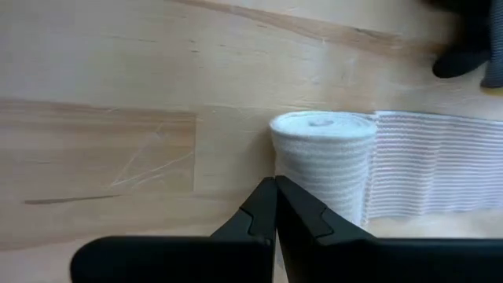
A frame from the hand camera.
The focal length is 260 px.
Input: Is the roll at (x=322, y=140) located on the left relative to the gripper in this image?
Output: No
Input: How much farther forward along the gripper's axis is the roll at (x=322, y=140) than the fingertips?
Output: Around 0.8 cm forward.
